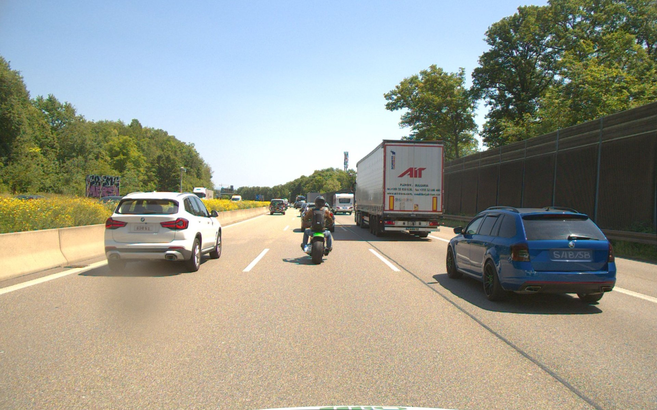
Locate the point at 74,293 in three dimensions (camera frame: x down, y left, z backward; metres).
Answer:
(1.44, 4.28, -9.12)

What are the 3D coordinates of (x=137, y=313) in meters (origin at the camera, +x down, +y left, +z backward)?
(1.48, 2.72, -7.65)

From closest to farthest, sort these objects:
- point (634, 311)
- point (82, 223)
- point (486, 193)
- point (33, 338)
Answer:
point (33, 338) → point (634, 311) → point (82, 223) → point (486, 193)

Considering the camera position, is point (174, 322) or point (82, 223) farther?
point (82, 223)

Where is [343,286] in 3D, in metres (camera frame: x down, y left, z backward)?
(1.50, -0.18, -10.27)

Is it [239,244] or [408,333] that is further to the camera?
[239,244]

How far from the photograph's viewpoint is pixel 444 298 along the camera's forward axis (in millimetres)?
9162

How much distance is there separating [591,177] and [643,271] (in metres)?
11.3

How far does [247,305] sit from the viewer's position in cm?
824

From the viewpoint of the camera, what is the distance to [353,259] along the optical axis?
15118 millimetres

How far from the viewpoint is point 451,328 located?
685cm

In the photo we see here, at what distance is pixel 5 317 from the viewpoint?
286 inches

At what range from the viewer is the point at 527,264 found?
7882 mm

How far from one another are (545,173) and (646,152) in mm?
8367

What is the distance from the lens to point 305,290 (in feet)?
31.9

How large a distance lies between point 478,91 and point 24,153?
55765mm

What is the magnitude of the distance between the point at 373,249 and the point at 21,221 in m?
10.4

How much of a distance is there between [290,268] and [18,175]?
58448 mm

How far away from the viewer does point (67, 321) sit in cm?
699

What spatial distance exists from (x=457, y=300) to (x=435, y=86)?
72.4 metres

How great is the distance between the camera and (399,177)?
74.4ft

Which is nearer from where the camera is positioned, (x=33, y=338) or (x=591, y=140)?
(x=33, y=338)

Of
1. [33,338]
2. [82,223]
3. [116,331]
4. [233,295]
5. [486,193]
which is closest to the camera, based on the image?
[33,338]
